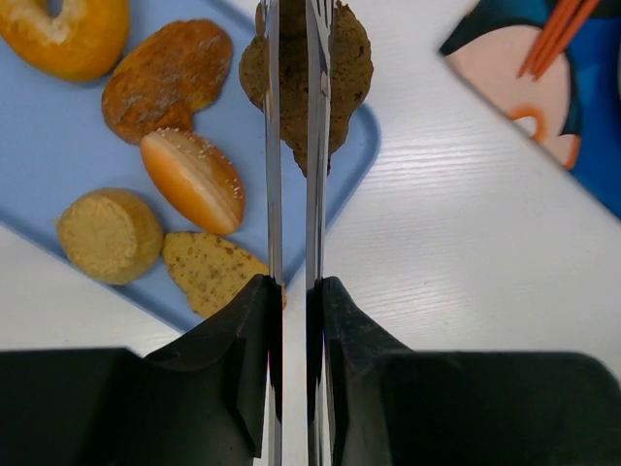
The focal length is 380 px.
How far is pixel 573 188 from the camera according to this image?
1.036 ft

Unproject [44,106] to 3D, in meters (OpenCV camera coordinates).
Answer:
(-0.193, -0.095, 0.269)

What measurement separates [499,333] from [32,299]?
0.375 meters

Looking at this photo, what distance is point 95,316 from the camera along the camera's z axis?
0.948 ft

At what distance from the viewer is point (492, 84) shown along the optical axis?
0.297 m

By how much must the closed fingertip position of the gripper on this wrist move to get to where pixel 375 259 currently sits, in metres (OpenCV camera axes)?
(0.055, 0.001, 0.156)

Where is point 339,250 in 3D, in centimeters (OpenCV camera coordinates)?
(2.0, 1.0, 30.2)

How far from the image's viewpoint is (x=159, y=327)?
0.295m

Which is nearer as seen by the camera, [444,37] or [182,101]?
[182,101]

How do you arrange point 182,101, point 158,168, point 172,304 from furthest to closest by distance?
point 172,304 > point 182,101 > point 158,168

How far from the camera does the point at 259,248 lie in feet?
0.964

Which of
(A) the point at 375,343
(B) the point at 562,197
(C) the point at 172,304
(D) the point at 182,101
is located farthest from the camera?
(B) the point at 562,197

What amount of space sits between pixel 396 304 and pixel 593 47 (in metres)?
0.260

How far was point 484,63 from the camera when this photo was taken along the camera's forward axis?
295mm

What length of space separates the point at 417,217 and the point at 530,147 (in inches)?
4.35

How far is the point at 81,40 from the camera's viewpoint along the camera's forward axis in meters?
0.236

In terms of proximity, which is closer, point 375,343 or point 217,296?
point 375,343

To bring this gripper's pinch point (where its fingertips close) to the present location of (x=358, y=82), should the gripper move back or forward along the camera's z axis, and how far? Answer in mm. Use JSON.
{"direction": "forward", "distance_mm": 32}

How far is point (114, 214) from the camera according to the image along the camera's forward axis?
24.6cm

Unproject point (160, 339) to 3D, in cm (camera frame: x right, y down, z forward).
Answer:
(-12.0, 7.9, 29.6)

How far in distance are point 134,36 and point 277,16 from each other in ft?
0.542

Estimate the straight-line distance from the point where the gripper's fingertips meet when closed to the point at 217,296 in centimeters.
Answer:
14.1

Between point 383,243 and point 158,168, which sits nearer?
point 158,168

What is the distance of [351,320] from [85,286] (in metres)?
0.264

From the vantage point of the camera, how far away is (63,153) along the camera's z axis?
273 millimetres

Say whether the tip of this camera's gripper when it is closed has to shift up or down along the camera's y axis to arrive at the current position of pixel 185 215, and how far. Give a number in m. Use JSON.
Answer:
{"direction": "up", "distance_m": 0.032}

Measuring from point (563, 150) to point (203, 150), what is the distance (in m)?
0.283
